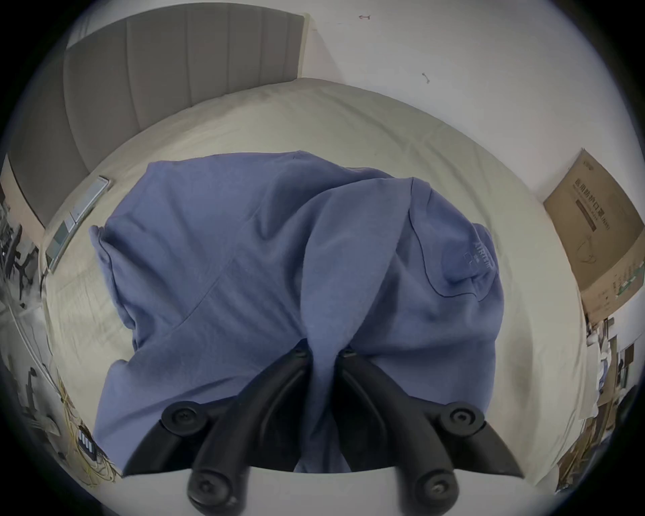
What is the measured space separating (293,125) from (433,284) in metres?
0.291

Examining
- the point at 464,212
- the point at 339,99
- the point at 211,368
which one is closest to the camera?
the point at 211,368

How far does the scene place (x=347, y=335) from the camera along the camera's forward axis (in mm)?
91

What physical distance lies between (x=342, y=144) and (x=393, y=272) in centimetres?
20.3

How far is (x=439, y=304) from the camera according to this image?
0.397 feet

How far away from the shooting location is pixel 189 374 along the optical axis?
8.1 cm

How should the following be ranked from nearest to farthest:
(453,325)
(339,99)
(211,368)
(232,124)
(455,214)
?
(211,368) → (453,325) → (455,214) → (232,124) → (339,99)

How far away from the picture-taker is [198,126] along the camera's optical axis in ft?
0.790

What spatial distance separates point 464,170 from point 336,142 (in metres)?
0.278

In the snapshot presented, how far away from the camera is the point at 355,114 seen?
33.1cm

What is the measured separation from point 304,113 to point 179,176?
26.5cm

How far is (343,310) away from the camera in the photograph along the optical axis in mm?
96

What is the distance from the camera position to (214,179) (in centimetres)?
15.0

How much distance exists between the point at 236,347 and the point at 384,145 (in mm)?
316

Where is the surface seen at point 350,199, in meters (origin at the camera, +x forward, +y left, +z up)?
(0.131, -0.020, 0.042)

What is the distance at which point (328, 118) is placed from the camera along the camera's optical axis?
0.957 feet

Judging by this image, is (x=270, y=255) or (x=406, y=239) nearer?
(x=270, y=255)

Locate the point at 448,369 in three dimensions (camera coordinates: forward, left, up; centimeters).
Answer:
(9.9, -8.7, -7.6)

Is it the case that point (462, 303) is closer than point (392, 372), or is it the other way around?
point (392, 372)

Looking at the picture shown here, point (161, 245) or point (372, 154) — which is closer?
point (161, 245)

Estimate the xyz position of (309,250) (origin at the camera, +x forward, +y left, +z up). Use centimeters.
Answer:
(11.2, 0.8, 0.5)

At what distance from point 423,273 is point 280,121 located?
0.305 metres

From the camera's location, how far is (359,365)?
0.245 feet
